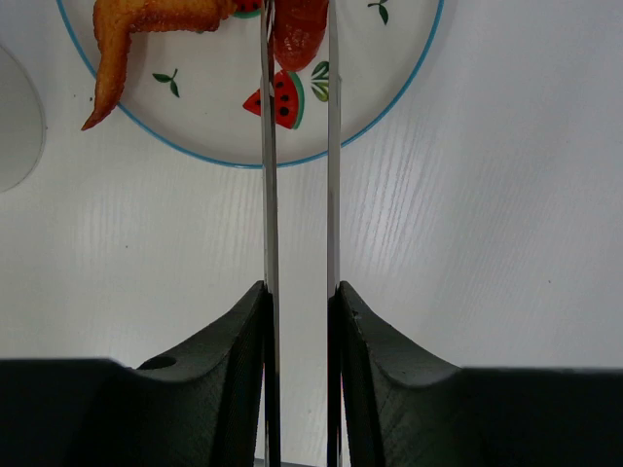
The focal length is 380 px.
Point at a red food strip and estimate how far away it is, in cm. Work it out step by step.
Location: (297, 29)
Opposite edges: (273, 33), (323, 36)
Span in pixels = √((323 - 273)² + (36 - 33)²) = 50 px
True span ≈ 2.7 cm
Distance = focal length · true span / span in pixels = 380 · 2.7 / 50 = 20.5 cm
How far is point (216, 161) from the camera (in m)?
0.225
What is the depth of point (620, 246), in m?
0.267
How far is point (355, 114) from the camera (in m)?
0.228
